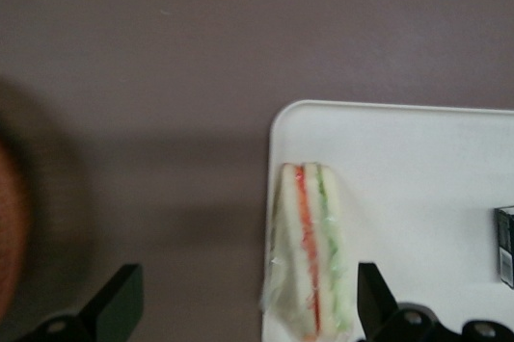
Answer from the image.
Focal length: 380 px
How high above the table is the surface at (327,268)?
6.1 cm
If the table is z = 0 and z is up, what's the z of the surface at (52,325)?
26.5 cm
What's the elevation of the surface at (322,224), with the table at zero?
4.4 cm
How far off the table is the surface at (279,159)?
0.0 cm
